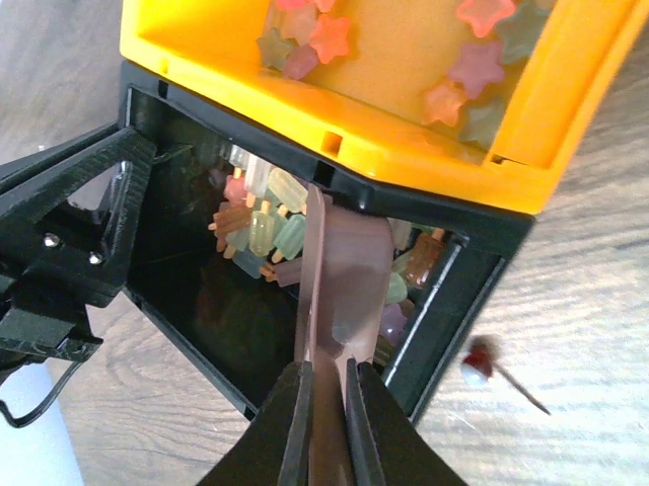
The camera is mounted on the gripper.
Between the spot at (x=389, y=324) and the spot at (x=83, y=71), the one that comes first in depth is the spot at (x=389, y=324).
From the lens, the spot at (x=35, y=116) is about 437 mm away.
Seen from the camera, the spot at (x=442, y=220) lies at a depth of 123 mm.
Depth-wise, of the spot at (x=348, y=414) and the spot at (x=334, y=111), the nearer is the spot at (x=348, y=414).
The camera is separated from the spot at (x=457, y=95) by 168 mm.
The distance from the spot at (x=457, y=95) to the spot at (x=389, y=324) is 106 mm.
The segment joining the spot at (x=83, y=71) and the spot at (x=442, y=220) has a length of 377 mm.
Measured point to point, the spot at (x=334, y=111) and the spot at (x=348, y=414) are 101 mm apart.
